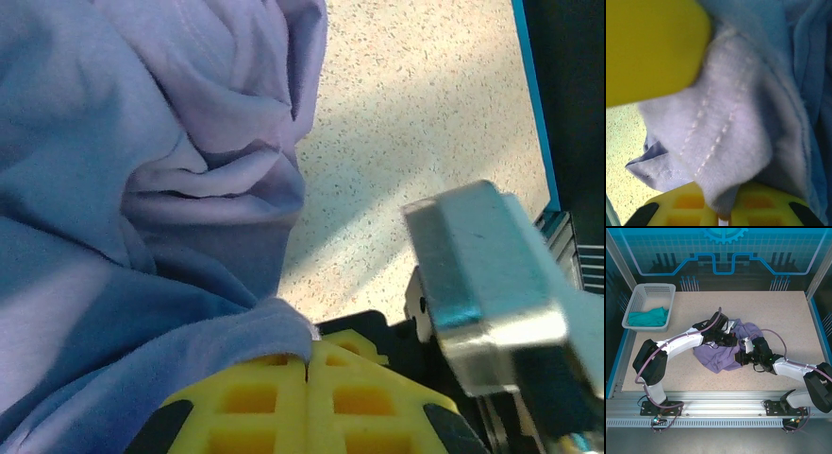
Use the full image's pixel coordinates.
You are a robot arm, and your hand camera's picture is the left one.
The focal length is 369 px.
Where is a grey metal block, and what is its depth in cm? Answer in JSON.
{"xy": [477, 274], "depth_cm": 7.5}
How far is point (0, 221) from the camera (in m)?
0.115
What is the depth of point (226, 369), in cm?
7.5
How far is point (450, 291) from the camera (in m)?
0.075
